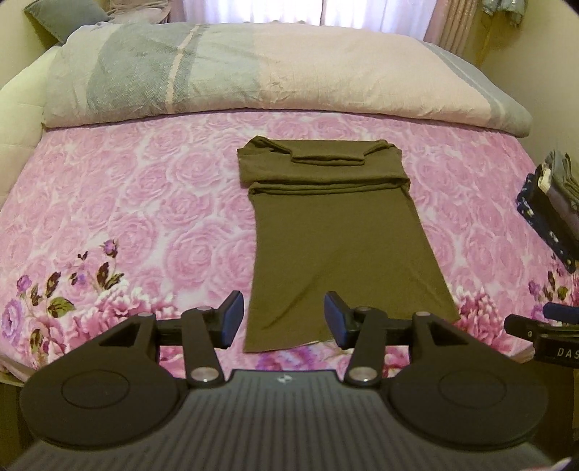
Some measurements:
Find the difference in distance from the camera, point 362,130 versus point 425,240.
7.5 inches
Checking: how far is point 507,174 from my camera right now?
26.1 inches
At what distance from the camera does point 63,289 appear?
16.0 inches
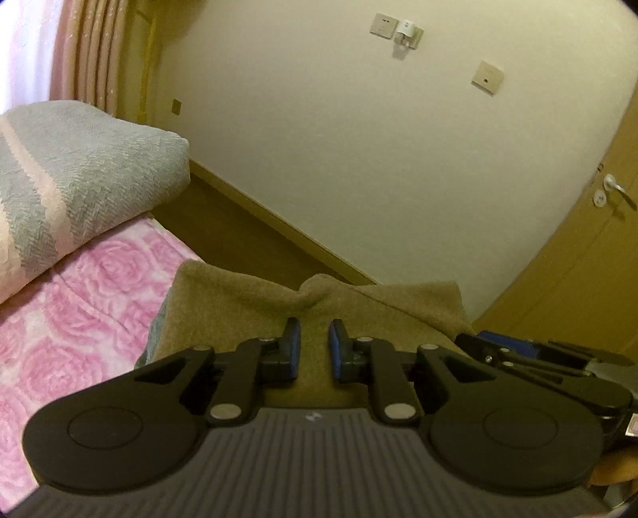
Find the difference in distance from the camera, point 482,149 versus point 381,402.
32.7 inches
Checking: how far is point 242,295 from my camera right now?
5.5 inches
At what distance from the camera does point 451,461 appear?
1.7 inches
